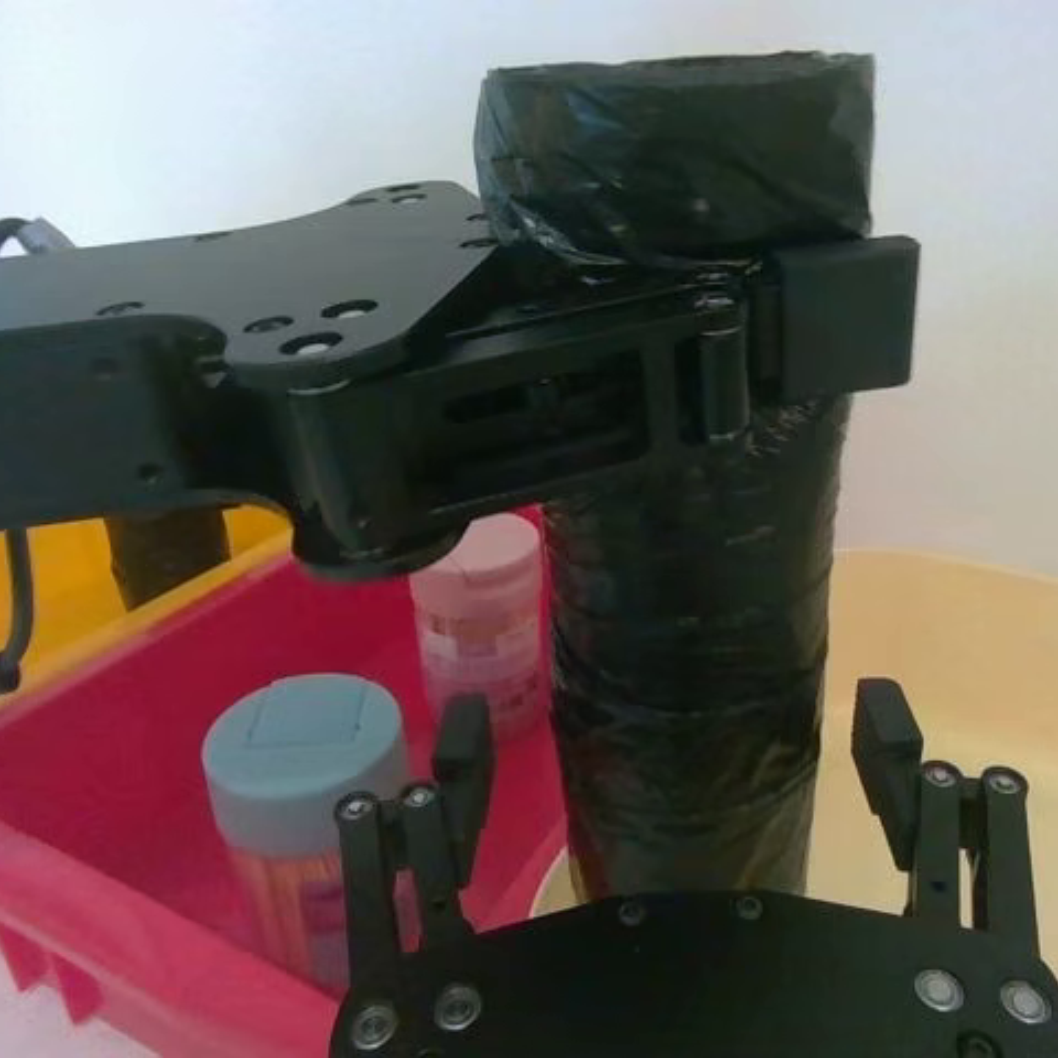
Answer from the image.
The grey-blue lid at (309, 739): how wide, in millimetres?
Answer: Maybe 47 mm.
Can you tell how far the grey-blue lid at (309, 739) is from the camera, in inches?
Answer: Its depth is about 8.7 in.
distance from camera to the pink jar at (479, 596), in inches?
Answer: I'd estimate 12.1 in.
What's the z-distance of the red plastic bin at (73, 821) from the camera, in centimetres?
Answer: Maybe 26.8 cm.
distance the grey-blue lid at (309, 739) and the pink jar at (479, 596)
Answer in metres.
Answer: My estimate is 0.096 m.
